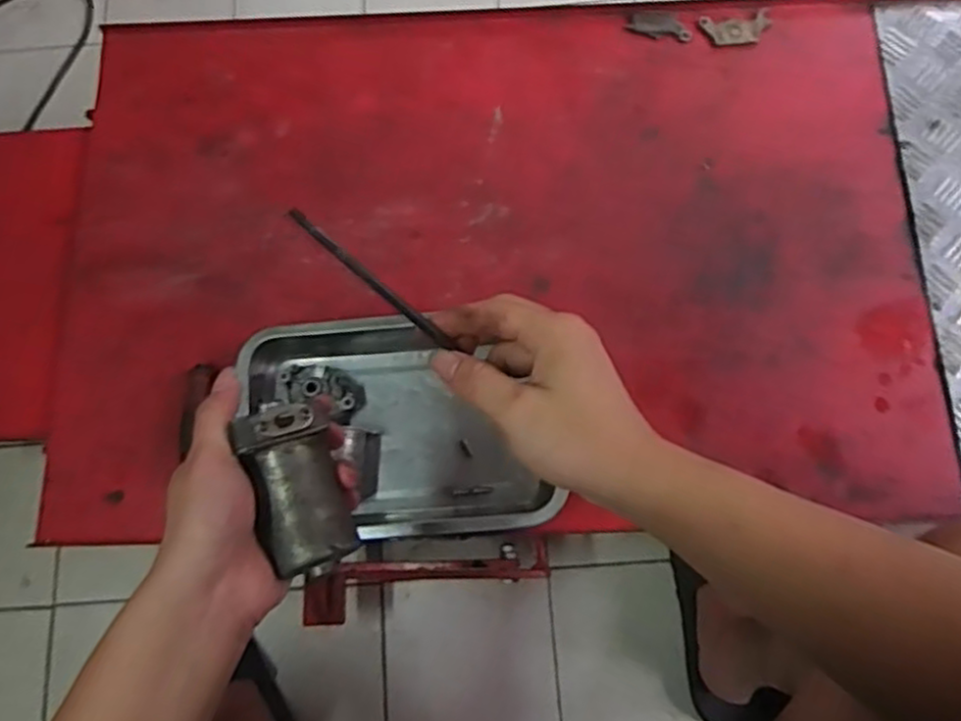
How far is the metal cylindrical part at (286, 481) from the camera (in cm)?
40.9
